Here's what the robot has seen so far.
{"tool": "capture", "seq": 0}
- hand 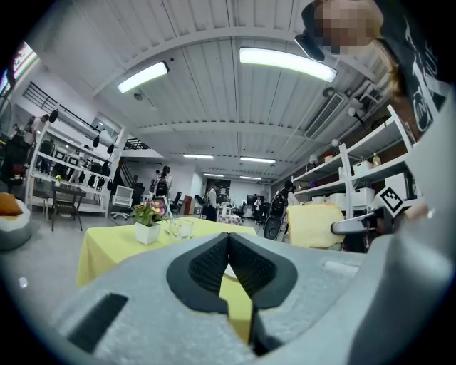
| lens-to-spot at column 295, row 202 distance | 188 centimeters |
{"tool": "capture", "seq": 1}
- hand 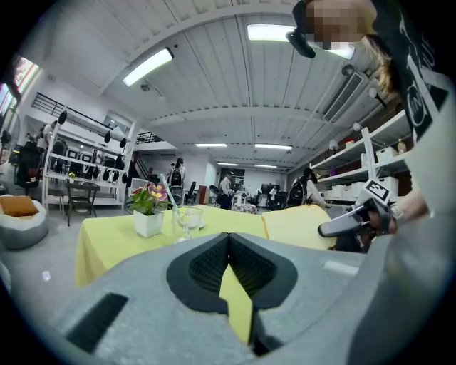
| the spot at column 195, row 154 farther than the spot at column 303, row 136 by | 229 centimeters |
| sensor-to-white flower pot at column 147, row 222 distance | 25 centimeters |
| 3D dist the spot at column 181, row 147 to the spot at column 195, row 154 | 82 centimeters |
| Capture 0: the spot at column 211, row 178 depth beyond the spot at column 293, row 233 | 545 centimeters |
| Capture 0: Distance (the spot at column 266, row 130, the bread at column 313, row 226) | 274 centimeters |
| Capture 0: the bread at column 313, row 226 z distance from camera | 20 centimeters |
